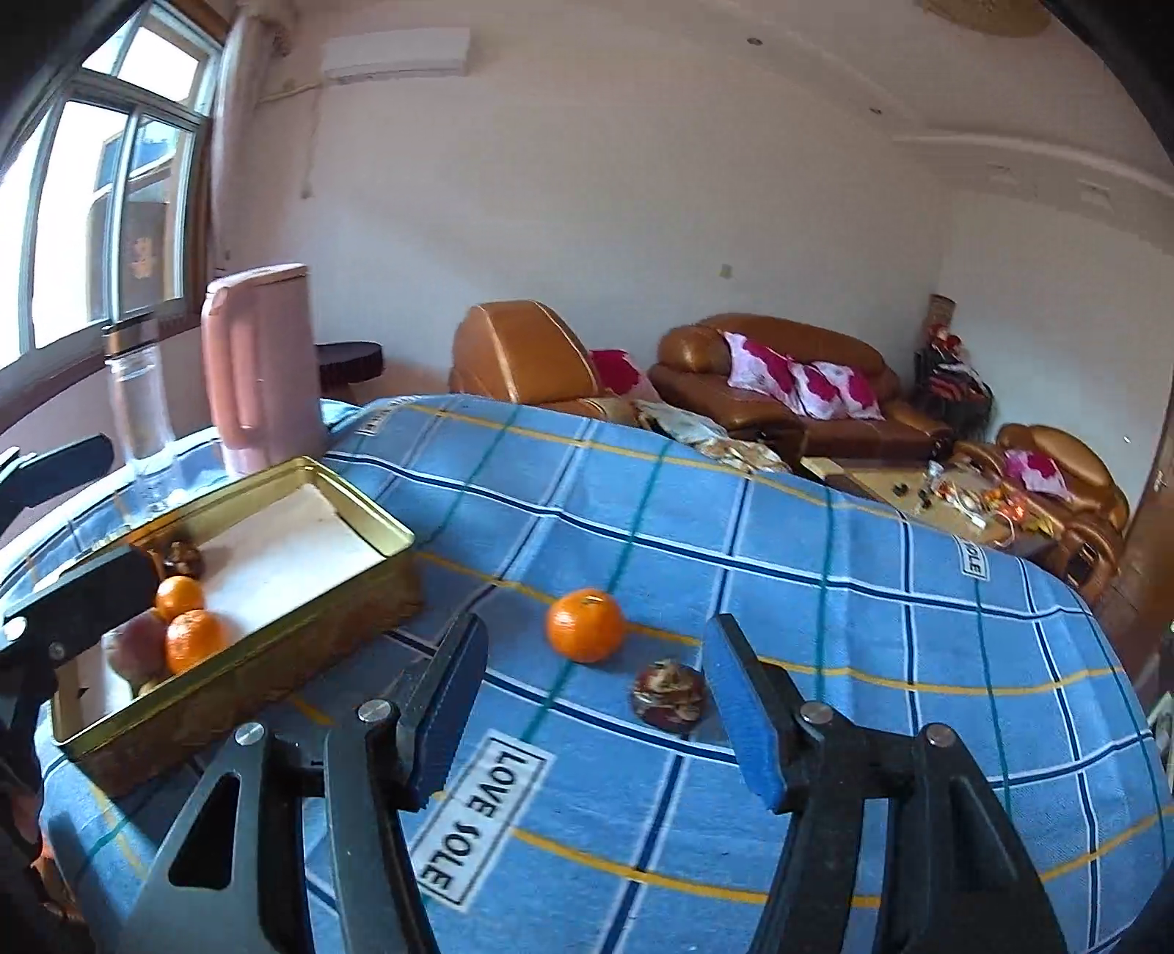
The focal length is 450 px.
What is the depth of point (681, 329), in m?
2.556
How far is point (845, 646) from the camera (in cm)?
27.0
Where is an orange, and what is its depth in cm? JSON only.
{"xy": [585, 624], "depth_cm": 25.0}
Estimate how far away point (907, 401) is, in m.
3.167
